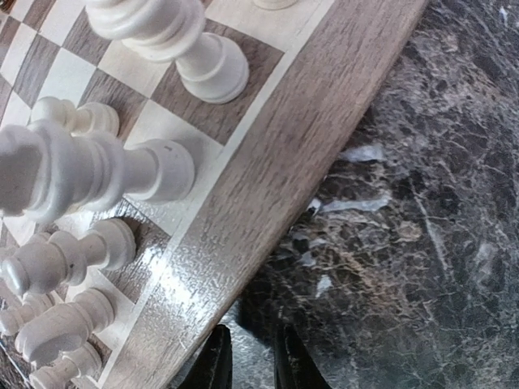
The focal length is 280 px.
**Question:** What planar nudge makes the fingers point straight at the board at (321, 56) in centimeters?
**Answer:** right: 1.8 centimetres and up: 9.2 centimetres

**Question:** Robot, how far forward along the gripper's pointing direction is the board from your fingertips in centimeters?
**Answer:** 1.3 centimetres

